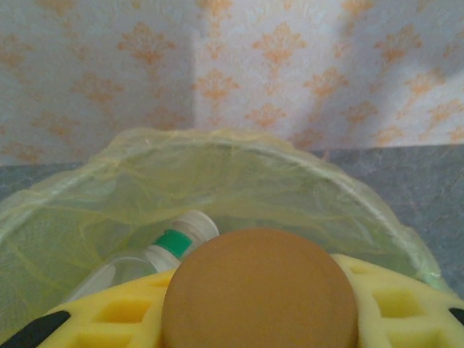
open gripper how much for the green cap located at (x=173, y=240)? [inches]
0.6 in.
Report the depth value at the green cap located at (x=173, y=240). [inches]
9.5 in.
